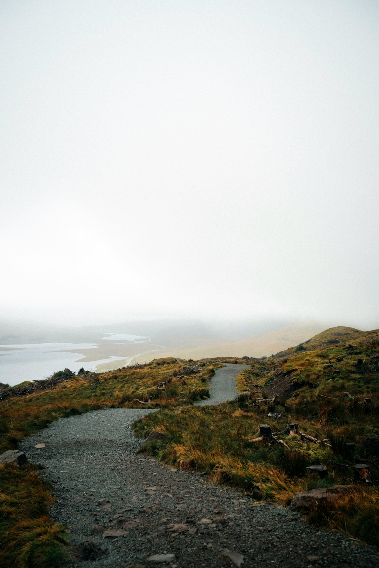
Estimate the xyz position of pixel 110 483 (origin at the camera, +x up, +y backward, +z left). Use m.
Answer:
(-5.93, -7.47, 2.35)

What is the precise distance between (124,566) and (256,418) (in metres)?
11.0

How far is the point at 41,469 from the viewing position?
26.5 feet

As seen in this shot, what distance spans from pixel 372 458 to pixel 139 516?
7.24m

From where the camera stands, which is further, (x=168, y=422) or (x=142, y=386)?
(x=142, y=386)

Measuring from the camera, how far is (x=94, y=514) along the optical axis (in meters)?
5.75

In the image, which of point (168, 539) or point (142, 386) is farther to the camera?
point (142, 386)

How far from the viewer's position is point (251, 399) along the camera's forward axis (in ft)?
62.1

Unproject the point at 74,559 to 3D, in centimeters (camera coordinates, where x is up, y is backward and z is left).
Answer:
(-456, -417, 190)

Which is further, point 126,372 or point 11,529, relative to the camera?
point 126,372

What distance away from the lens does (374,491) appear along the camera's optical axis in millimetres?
5566

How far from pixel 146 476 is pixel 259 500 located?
12.0 ft

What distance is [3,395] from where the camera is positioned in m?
36.0

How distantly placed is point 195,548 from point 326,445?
6836 mm

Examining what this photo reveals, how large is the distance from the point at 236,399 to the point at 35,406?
59.1 ft

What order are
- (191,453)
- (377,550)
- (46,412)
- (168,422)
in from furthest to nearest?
(46,412) > (168,422) > (191,453) > (377,550)

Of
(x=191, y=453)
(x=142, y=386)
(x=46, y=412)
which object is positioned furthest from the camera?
(x=142, y=386)

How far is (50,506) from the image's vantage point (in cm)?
586

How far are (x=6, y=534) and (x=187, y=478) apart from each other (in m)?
4.88

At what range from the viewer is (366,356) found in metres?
21.3

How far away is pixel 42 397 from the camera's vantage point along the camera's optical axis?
2944cm

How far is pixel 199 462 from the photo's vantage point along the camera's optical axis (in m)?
8.44

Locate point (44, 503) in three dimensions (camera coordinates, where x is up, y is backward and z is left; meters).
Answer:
(-5.02, -5.77, 3.33)
